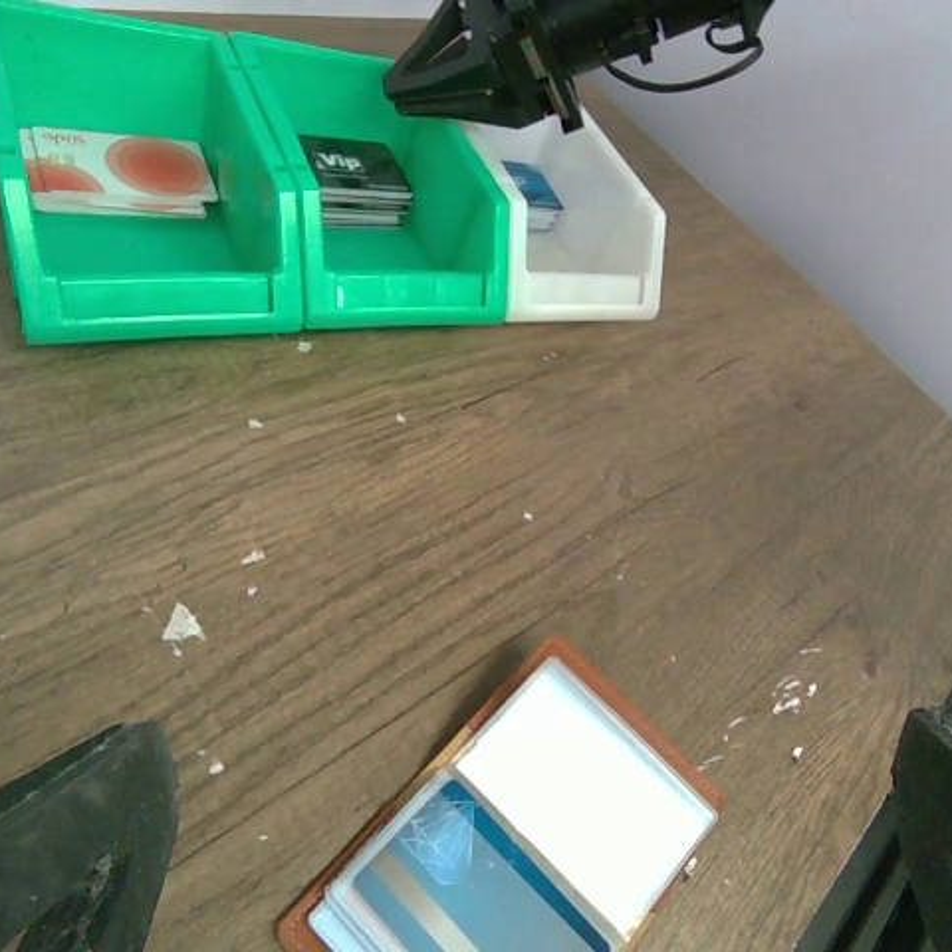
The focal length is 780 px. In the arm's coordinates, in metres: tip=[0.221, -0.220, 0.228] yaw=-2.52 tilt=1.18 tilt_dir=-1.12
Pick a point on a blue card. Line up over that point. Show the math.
Blue card: pixel (455, 893)
Where the gripper would land: below the image
Offset right in the image ≈ 0.053 m
Offset up in the image ≈ 0.033 m
Image right, in the arm's axes = (cos(yaw), sin(yaw)) = (cos(-2.52), sin(-2.52)) = (-0.813, -0.582)
Image up, in the arm's axes = (-sin(yaw), cos(yaw)) = (0.582, -0.813)
Move = offset right · image right + offset up · image up = 0.053 · (-0.813, -0.582) + 0.033 · (0.582, -0.813) = (-0.024, -0.058) m
Target = tip + move = (0.221, -0.220) + (-0.024, -0.058) = (0.197, -0.278) m
Length of the move = √((-0.024)² + (-0.058)²) = 0.063 m
Already lined up (within 0.02 m)? 0.063 ≥ 0.02, so no
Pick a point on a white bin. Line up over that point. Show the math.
White bin: pixel (592, 288)
Where the gripper would land: below the image
Offset right in the image ≈ 0.109 m
Offset up in the image ≈ 0.377 m
Image right, in the arm's axes = (cos(yaw), sin(yaw)) = (cos(-2.52), sin(-2.52)) = (-0.813, -0.582)
Image up, in the arm's axes = (-sin(yaw), cos(yaw)) = (0.582, -0.813)
Move = offset right · image right + offset up · image up = 0.109 · (-0.813, -0.582) + 0.377 · (0.582, -0.813) = (0.131, -0.370) m
Target = tip + move = (0.221, -0.220) + (0.131, -0.370) = (0.352, -0.590) m
Length of the move = √(0.131² + (-0.370)²) = 0.393 m
Already lined up (within 0.02 m)? 0.393 ≥ 0.02, so no
